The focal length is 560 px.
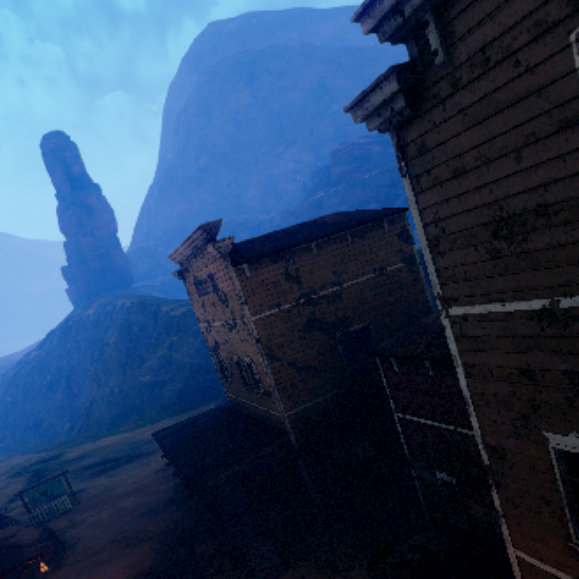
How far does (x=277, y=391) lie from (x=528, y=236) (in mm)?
16659

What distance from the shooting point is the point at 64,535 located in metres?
32.0

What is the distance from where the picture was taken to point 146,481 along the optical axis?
37400 mm

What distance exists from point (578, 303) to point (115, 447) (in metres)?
52.3

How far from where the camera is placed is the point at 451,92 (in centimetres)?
679

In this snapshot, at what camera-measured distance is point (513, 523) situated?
7988 mm

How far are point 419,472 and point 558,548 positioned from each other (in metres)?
10.0

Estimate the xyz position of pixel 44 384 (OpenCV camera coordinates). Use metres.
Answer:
(-34.36, 13.98, 80.91)

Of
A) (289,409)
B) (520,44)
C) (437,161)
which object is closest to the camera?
(520,44)

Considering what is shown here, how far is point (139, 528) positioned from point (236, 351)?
11945 mm

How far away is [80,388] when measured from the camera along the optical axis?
75.6m

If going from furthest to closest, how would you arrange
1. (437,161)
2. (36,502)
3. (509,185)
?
(36,502) > (437,161) > (509,185)

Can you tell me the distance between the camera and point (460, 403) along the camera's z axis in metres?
13.7

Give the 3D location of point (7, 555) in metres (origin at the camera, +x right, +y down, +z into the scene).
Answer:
(-14.65, 13.93, 28.42)

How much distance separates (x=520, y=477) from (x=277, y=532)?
1607cm

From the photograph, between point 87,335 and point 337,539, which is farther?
point 87,335

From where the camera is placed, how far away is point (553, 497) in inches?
274

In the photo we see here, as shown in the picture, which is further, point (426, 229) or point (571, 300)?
point (426, 229)

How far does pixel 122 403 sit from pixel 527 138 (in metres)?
65.0

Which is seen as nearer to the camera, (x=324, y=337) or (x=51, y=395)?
(x=324, y=337)

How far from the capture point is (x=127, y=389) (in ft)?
216

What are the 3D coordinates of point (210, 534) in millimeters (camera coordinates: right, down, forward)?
(-3698, 11473, 25041)

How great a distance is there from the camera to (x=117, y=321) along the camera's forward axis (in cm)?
7760
